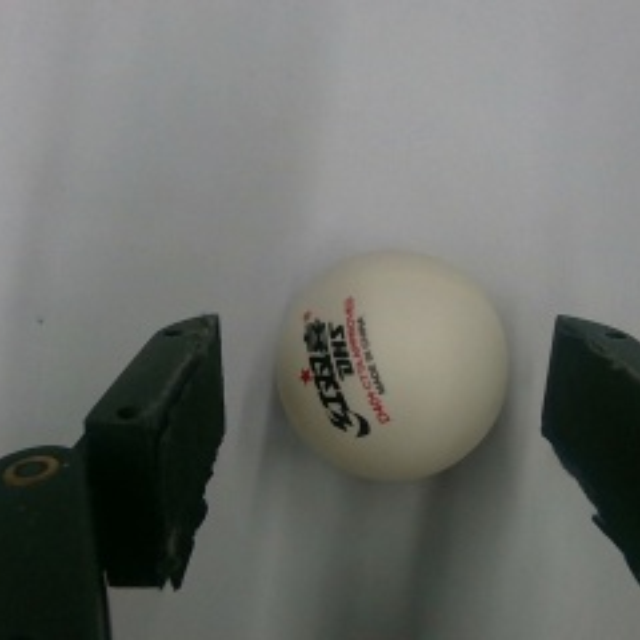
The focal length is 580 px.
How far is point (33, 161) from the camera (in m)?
0.141
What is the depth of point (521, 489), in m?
0.125
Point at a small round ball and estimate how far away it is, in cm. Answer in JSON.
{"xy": [393, 366], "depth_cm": 8.0}
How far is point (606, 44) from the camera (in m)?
0.130
